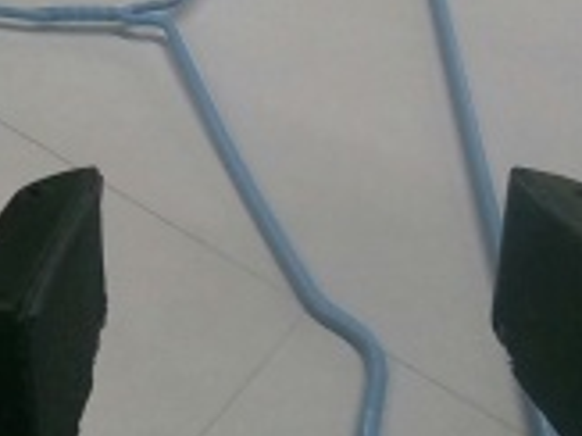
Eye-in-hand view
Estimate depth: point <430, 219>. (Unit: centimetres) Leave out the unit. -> 22.0
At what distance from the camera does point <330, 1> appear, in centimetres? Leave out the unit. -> 28.6
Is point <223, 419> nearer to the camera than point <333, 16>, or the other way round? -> point <223, 419>
